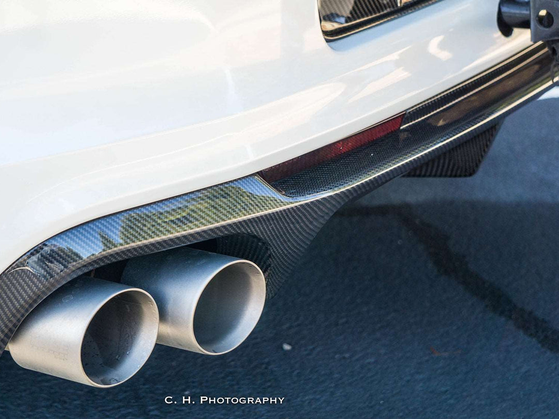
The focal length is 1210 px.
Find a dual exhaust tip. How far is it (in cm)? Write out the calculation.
Location: (142, 317)
Opposite edges: (10, 353), (265, 281)
Apparent size = sqrt((265 - 10)^2 + (353 - 281)^2) = 265 px
True size ≈ 23.6 cm
Depth = focal length * true size / apparent size = 1210 * 23.6 / 265 = 107.8 cm
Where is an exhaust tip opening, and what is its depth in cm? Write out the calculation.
Location: (119, 338)
Opposite edges: (95, 384), (145, 291)
Apparent size = sqrt((145 - 95)^2 + (384 - 291)^2) = 106 px
True size ≈ 9.4 cm
Depth = focal length * true size / apparent size = 1210 * 9.4 / 106 = 107.3 cm
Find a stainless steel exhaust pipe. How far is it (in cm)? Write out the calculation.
Location: (89, 333)
Opposite edges: (9, 348), (158, 321)
Apparent size = sqrt((158 - 9)^2 + (348 - 321)^2) = 151 px
True size ≈ 13.2 cm
Depth = focal length * true size / apparent size = 1210 * 13.2 / 151 = 105.8 cm
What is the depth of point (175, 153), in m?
1.023
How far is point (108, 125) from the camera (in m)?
1.006
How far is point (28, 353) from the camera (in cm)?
105.1
